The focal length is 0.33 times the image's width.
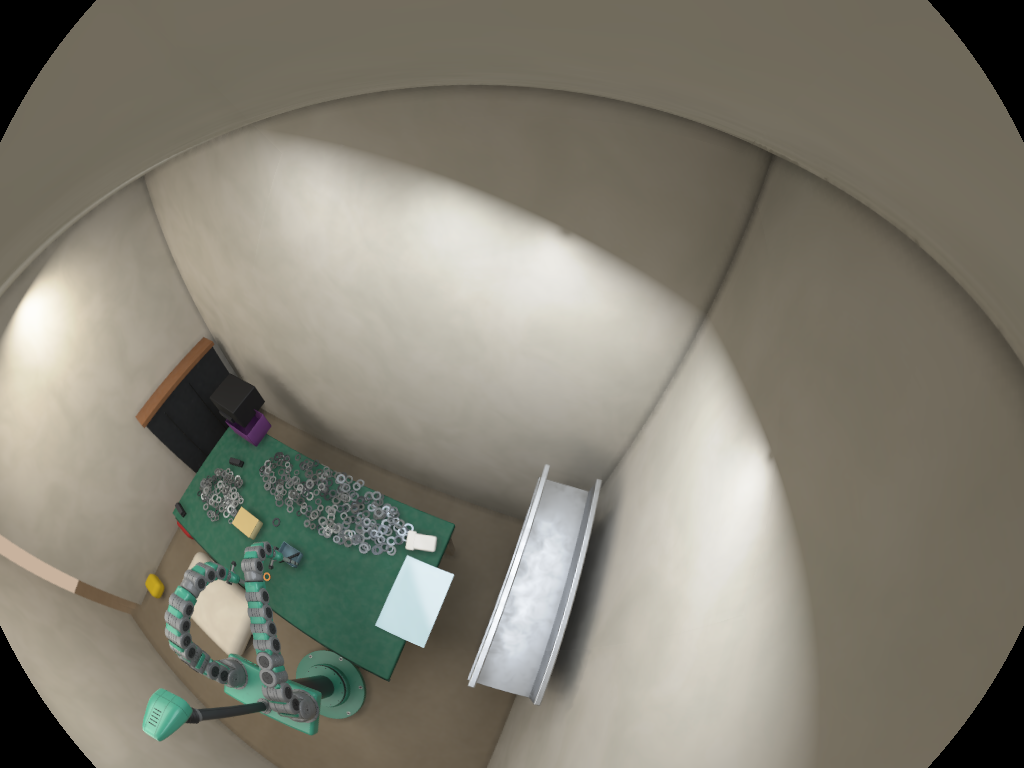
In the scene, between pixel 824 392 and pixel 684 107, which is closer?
pixel 684 107

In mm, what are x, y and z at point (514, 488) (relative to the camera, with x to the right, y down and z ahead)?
(16, 664, 2099)

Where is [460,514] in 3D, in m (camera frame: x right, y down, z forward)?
(-0.399, 1.010, 2.490)

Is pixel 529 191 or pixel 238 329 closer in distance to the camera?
pixel 529 191

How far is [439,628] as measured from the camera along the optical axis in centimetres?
189.8

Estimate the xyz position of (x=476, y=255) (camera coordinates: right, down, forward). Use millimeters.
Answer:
(-108, -392, 988)

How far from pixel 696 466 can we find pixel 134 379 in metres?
3.38

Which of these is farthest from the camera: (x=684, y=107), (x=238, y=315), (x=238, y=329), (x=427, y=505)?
(x=427, y=505)

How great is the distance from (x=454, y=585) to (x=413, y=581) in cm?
76.5

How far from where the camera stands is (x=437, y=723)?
1416mm

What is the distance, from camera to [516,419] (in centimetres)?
153.9

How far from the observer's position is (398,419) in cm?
192.2

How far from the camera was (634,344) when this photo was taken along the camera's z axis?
1.04 m

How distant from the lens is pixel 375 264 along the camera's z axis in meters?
1.13

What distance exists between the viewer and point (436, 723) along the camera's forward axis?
55.70 inches

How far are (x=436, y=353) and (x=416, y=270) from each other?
38.8cm

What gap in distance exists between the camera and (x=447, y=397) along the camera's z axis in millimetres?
1587

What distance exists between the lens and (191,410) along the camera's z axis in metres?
1.95

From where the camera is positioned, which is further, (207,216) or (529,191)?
(207,216)

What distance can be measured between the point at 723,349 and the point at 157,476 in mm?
3811

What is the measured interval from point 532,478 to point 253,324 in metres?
2.03

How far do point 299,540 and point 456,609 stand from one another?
1.17 meters

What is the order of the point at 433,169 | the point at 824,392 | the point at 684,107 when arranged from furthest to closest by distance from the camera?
the point at 433,169, the point at 824,392, the point at 684,107
